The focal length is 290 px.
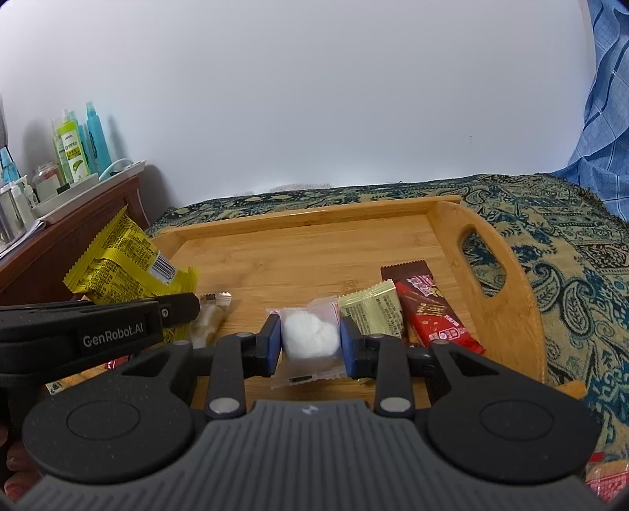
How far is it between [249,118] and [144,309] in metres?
0.49

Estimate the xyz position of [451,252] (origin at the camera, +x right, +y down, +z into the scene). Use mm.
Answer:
(119, 2, 229)

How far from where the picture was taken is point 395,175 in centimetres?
53.2

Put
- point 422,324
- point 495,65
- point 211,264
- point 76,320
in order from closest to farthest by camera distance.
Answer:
point 76,320
point 422,324
point 211,264
point 495,65

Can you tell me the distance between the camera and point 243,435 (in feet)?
0.15

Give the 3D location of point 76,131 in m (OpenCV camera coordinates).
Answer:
(-0.535, -0.272, 0.467)

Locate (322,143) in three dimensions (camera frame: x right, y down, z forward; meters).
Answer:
(0.021, -0.201, 0.527)

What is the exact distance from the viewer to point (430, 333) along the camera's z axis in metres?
0.15

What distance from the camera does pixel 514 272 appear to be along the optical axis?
153mm

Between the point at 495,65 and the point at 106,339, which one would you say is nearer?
the point at 106,339

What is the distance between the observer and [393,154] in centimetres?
51.4

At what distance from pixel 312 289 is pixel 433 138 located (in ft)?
1.35

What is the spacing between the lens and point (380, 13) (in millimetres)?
378

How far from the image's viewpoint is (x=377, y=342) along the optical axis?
9.6cm

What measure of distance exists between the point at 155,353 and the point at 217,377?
1.02 inches

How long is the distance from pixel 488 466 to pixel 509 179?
50.8 centimetres

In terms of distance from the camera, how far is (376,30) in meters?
0.40

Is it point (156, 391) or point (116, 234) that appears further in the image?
point (116, 234)

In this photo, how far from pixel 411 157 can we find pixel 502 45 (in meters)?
0.31

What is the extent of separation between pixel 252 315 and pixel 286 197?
0.31m

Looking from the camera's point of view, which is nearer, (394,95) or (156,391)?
(156,391)

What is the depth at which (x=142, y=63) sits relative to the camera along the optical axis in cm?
47.6

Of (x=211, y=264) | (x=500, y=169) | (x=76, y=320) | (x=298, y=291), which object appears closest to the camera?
(x=76, y=320)
